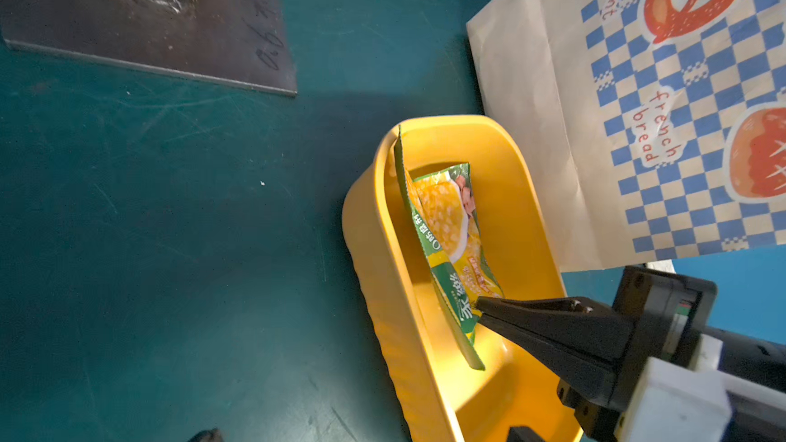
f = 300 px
What lateral offset do the fingertips have to make up to be aligned with the cream checkered paper bag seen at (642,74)?
=> Approximately 0.214 m right.
In which direction and by how much should the end effector translate sideways to align with the metal base plate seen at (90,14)?
=> About 0.140 m left, I think.
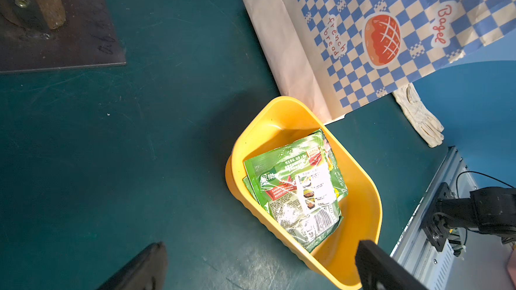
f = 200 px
What lateral offset do the fingertips have to make up to be aligned with the cream checkered paper bag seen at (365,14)?
=> Approximately 0.122 m right.
In which direction and by how much should the end effector translate sideways to align with the metal base plate seen at (83,45)?
=> About 0.215 m left, I think.
